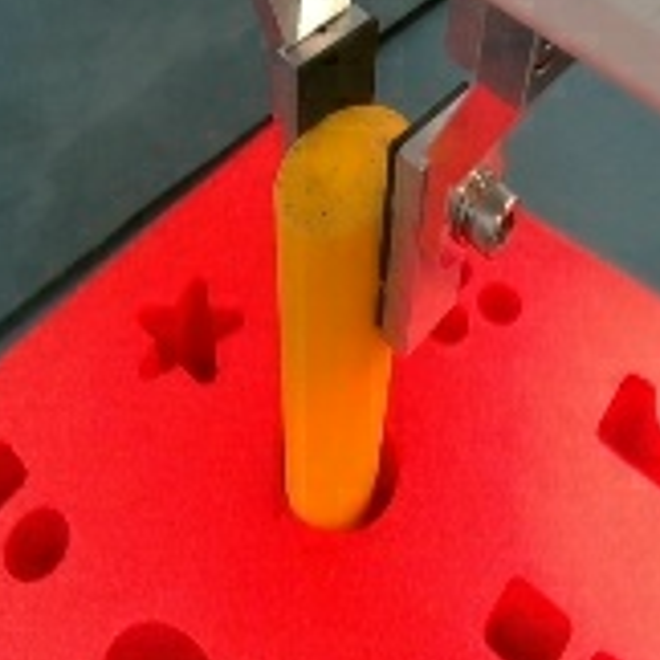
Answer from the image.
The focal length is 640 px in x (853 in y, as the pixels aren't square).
[INFO] nearer of point x=160, y=466 and point x=401, y=299: Point x=401, y=299.
[INFO] d(point x=442, y=262, point x=401, y=299): 0.009 m.
[INFO] point x=22, y=18 vs point x=368, y=397 closest: Point x=368, y=397.
[INFO] sensor-to-point x=592, y=189 distance: 0.336 m.
[INFO] spatial distance point x=592, y=189 to point x=368, y=397: 0.231 m.
[INFO] point x=413, y=71 distance from point x=22, y=18: 0.215 m.
[INFO] depth margin point x=413, y=71 over point x=442, y=262: 0.272 m.
